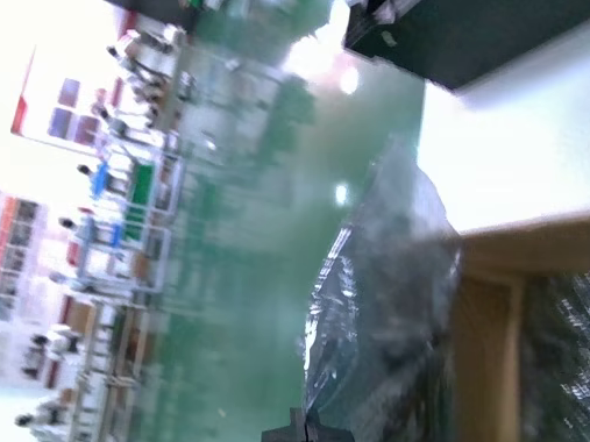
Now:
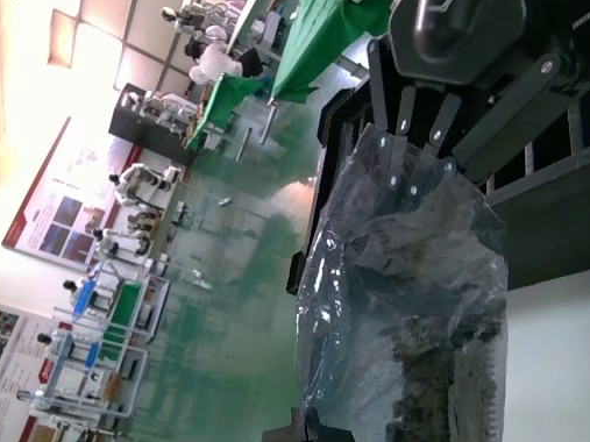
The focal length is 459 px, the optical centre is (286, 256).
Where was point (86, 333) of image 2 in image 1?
[107, 215]
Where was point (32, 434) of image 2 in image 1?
[71, 311]
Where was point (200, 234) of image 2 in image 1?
[210, 108]
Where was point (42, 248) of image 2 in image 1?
[50, 133]
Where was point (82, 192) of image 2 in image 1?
[80, 73]
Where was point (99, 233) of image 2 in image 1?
[105, 112]
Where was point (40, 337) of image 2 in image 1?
[62, 222]
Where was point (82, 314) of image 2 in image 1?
[100, 197]
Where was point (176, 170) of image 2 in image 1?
[178, 31]
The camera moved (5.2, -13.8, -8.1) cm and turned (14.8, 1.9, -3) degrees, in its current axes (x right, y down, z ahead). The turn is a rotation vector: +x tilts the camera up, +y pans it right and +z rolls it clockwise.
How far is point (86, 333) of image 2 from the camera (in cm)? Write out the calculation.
In image 1: (107, 215)
Lens distortion: small
With the camera's turn undone = (107, 215) rotated by (-14.8, -1.9, 3) degrees = (87, 325)
Disparity in y = 325 - 333 = -8 px, too small to triangulate
Estimated depth: about 659.9 cm
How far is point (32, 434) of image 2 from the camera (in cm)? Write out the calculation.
In image 1: (71, 311)
Lens distortion: small
With the camera's turn undone = (71, 311) rotated by (-14.8, -1.9, 3) degrees = (31, 427)
Disparity in y = 427 - 434 = -7 px, too small to triangulate
Estimated depth: about 614.0 cm
